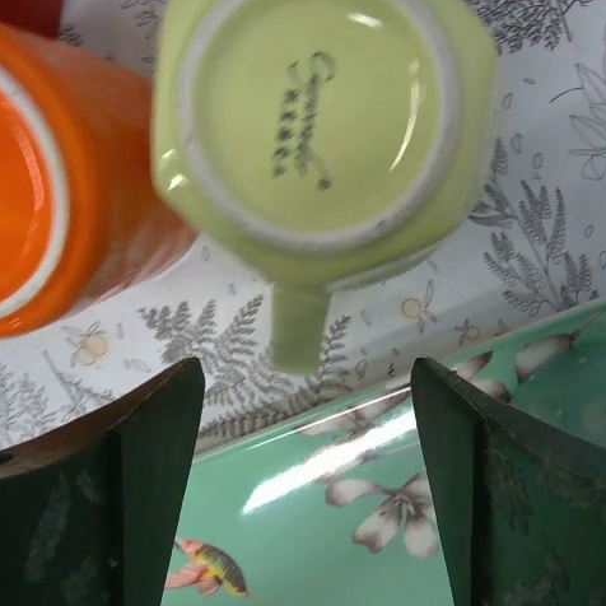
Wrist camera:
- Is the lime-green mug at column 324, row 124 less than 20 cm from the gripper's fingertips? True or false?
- true
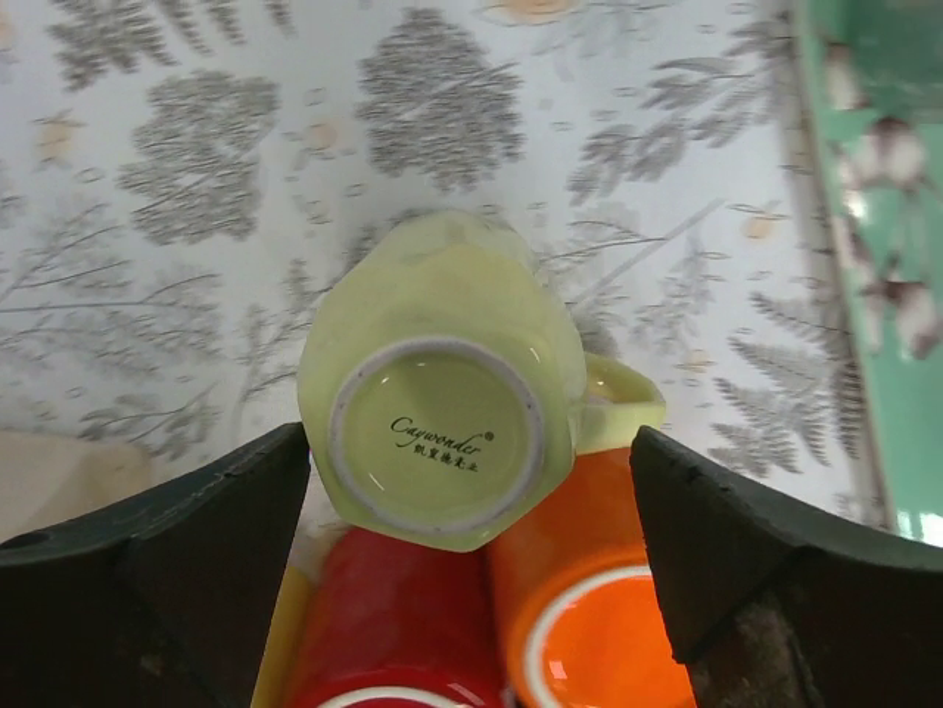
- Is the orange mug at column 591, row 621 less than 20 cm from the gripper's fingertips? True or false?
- true
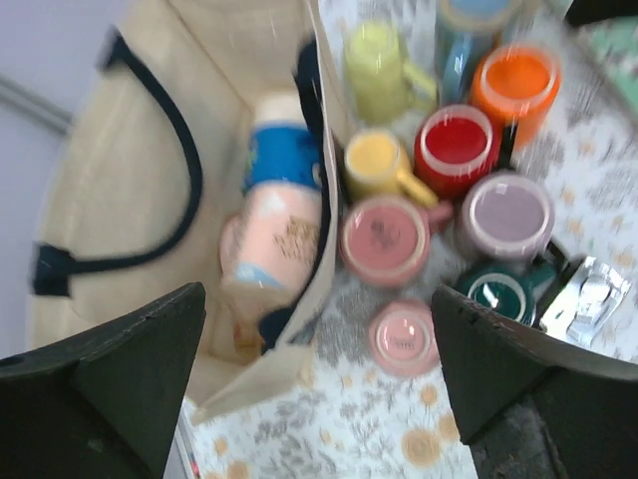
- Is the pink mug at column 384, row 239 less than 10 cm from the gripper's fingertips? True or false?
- false
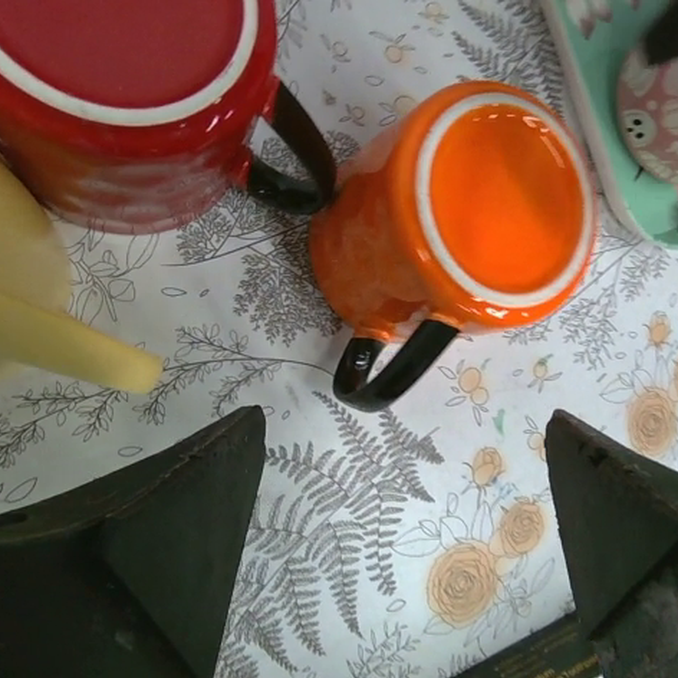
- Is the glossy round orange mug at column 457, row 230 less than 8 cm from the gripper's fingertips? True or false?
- true
